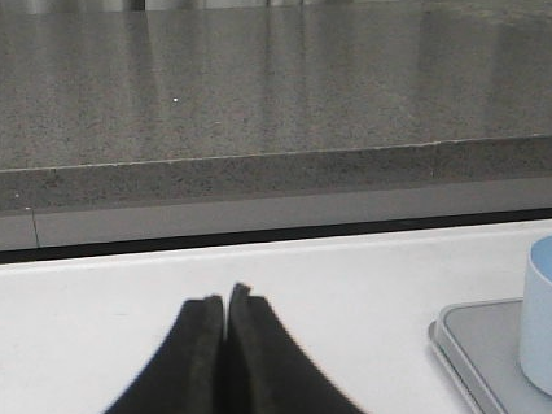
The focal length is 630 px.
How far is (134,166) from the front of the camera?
21.72 inches

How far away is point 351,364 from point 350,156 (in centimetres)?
19.5

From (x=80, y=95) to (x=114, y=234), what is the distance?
7.85 inches

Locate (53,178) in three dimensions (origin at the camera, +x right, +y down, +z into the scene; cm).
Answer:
(-19.4, -2.5, 54.3)

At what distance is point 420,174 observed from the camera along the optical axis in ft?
2.019

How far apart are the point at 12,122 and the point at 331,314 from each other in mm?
369

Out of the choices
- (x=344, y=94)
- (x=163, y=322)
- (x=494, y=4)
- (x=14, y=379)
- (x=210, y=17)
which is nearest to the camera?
(x=14, y=379)

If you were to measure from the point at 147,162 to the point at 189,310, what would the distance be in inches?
17.81

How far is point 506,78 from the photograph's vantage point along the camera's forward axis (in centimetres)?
77.0

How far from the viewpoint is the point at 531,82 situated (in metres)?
0.757

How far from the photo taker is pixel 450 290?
0.564 meters

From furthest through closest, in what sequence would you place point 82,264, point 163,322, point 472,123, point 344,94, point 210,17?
point 210,17 > point 344,94 > point 472,123 > point 82,264 > point 163,322

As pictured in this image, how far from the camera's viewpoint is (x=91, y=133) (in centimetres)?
60.6

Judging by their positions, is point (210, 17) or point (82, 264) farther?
point (210, 17)

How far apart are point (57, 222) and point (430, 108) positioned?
39.5cm

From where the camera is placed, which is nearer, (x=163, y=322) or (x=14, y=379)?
(x=14, y=379)

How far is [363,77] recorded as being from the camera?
76.9cm

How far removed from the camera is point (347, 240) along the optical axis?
24.70 inches

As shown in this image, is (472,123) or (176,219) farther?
(472,123)

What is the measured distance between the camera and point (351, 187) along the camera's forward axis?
615 millimetres

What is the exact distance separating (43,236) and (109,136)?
0.370 feet

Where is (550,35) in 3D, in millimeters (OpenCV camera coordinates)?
(390, -245, 946)

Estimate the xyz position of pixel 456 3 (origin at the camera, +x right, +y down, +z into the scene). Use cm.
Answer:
(31.3, -35.5, 113.7)
